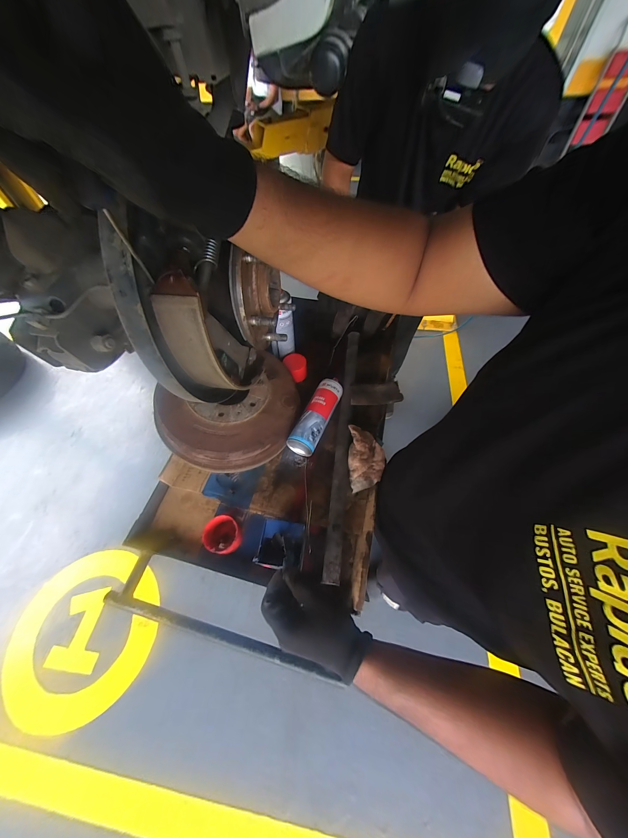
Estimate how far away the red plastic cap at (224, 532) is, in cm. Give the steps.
Edge pixels: (222, 514), (222, 555)
True span parallel to the image plane ≈ 8.1 cm
Apparent span = 555 − 514 = 41 px
Focal length ≈ 270 px
Distance = focal length × true span / apparent span = 270 × 8.1 / 41 = 53.3 cm
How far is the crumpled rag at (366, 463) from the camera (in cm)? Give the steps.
Edge pixels: (356, 426), (353, 494)
True span parallel to the image plane ≈ 14.6 cm
Apparent span = √((356 − 353)² + (494 − 426)²) = 68 px
Distance = focal length × true span / apparent span = 270 × 14.6 / 68 = 58.0 cm
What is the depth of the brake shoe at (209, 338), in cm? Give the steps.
Edge pixels: (154, 287), (247, 390)
True span parallel to the image plane ≈ 18.0 cm
Apparent span = √((247 − 154)² + (390 − 287)²) = 139 px
Distance = focal length × true span / apparent span = 270 × 18.0 / 139 = 35.0 cm
